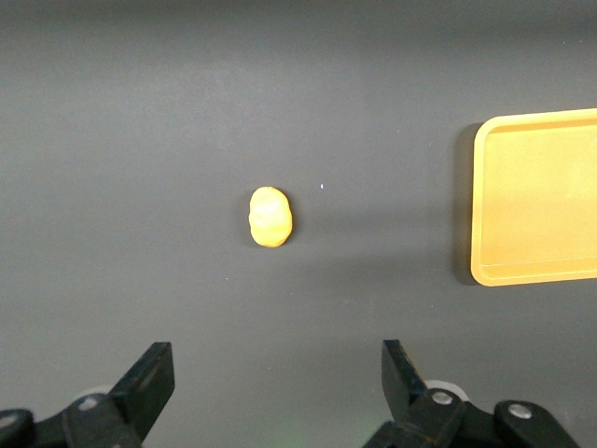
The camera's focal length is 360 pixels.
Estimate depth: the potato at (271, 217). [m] 0.531 m
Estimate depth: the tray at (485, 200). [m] 0.570 m
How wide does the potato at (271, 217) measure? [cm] 6.7 cm
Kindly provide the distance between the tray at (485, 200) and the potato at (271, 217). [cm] 33.9 cm
